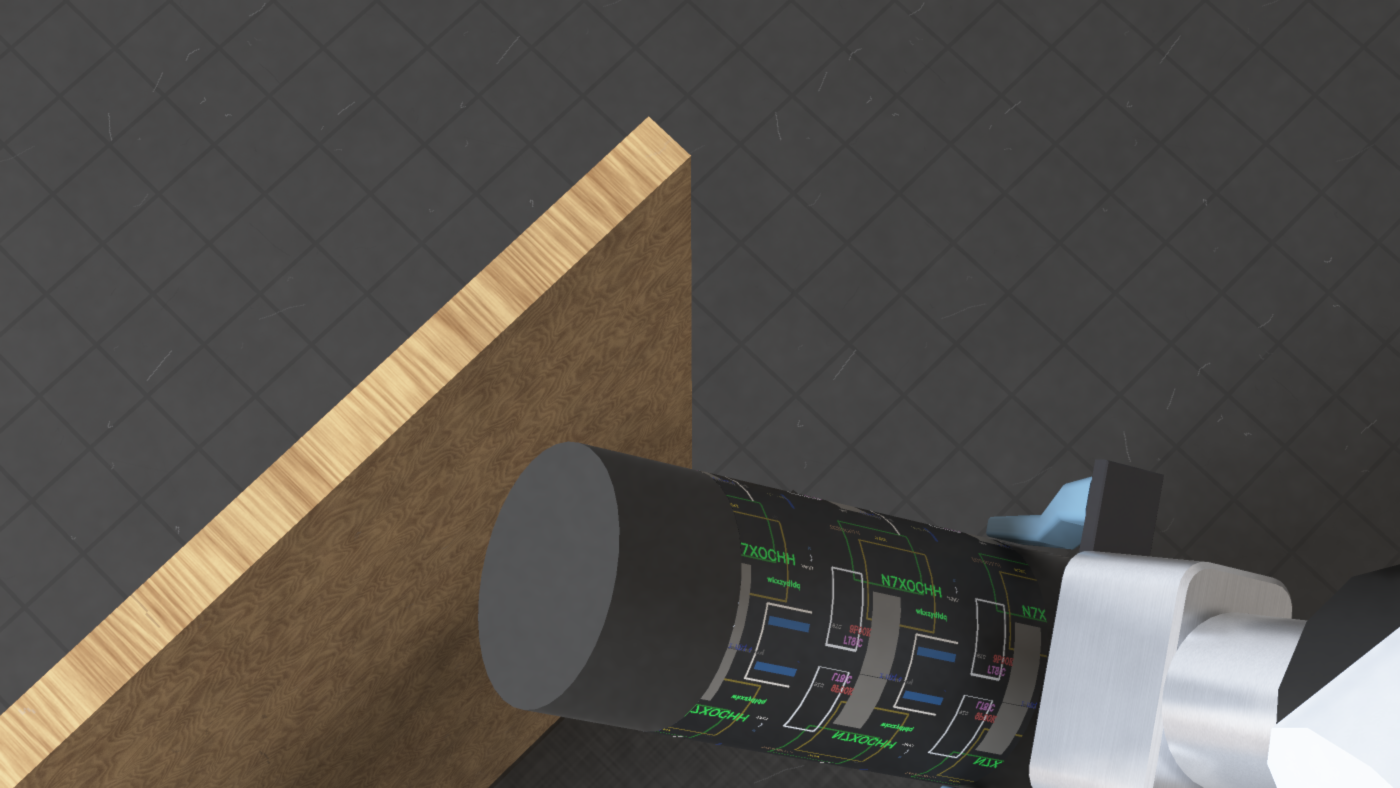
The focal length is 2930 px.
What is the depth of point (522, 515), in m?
0.835
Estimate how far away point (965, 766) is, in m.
0.867
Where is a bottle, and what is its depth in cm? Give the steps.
Location: (765, 620)
Edges: (484, 564), (1046, 665)
Span in pixels = √((1046 − 484)² + (665 − 564)²) = 571 px
Physical span ≈ 16.8 cm
Depth = focal length × physical span ÷ span in pixels = 2930 × 16.8 ÷ 571 = 86.2 cm
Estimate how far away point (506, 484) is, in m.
1.105
